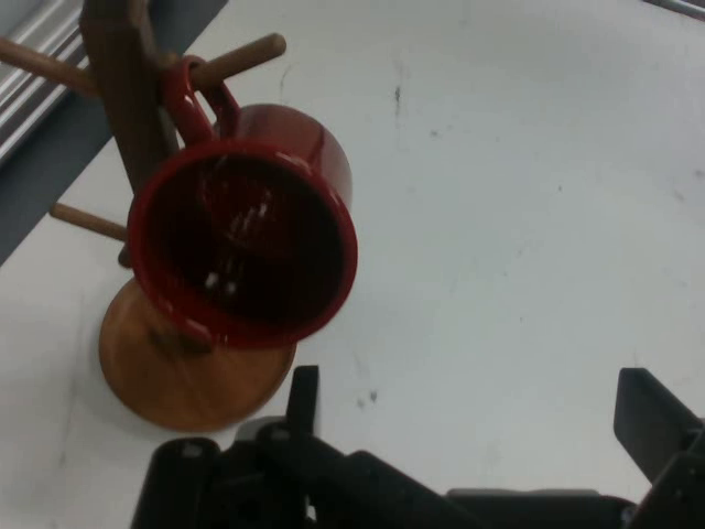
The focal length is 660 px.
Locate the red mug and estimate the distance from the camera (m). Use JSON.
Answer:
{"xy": [248, 248], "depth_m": 0.363}

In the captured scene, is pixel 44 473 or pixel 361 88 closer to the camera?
pixel 44 473

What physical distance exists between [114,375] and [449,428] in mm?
254

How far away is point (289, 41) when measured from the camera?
0.719m

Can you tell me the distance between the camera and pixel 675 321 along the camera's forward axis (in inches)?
22.64

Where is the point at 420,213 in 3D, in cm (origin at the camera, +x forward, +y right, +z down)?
(61.3, 6.2, -4.7)

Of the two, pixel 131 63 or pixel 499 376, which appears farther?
pixel 499 376

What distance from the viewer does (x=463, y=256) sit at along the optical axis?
59.2 cm

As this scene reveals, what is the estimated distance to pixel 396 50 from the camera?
725 mm

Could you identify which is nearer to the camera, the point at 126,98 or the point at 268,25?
the point at 126,98

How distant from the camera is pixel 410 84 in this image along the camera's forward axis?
2.295ft

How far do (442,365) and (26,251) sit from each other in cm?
35.6

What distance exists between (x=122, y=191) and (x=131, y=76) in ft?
1.185

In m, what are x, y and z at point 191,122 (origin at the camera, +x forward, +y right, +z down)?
(0.275, -0.067, -0.058)

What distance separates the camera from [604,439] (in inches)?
20.26

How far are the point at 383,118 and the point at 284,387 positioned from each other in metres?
0.302

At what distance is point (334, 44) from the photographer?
72.2cm

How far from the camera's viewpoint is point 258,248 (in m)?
0.364
